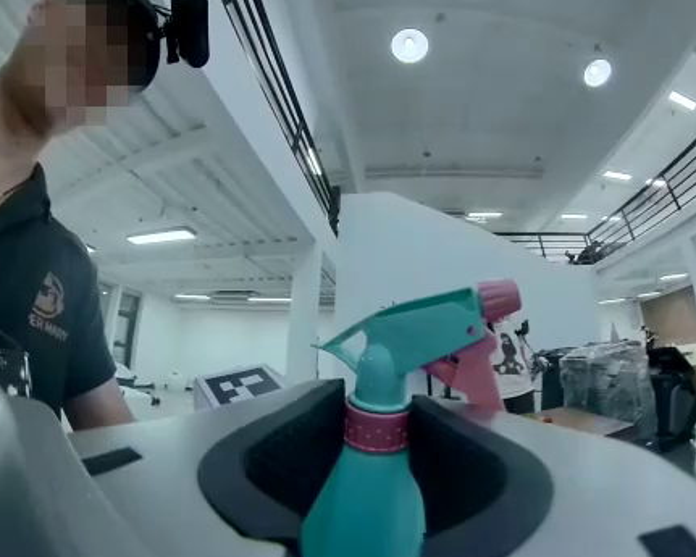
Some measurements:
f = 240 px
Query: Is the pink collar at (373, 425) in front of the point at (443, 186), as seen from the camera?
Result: Yes.
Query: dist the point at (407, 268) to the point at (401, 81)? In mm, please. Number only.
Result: 3348
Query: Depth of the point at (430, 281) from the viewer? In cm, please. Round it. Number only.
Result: 291
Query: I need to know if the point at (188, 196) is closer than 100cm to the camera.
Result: No.
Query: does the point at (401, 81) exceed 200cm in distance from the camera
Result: Yes.
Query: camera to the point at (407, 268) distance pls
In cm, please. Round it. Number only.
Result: 299
